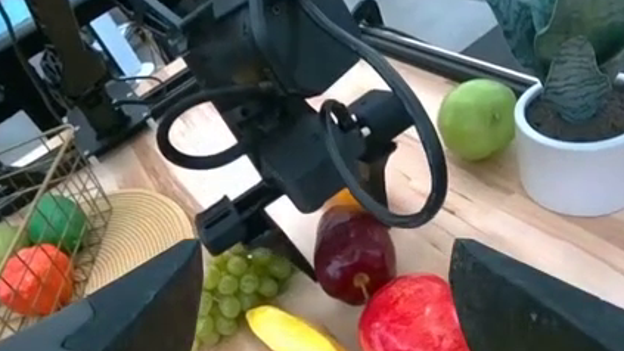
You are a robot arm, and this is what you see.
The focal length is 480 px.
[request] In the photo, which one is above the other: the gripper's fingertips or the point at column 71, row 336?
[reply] The gripper's fingertips appear above the point at column 71, row 336 in the photo.
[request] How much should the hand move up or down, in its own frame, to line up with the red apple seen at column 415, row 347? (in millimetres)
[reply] The red apple seen at column 415, row 347 is 135 millimeters down.
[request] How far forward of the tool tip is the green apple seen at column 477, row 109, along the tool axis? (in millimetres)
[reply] It's 322 millimeters.
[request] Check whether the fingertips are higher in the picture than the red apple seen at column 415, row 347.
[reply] Yes.
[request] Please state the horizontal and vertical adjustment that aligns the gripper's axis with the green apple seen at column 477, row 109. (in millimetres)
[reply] The gripper should go 159 millimeters right and 35 millimeters down.
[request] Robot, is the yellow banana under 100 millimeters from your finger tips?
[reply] no
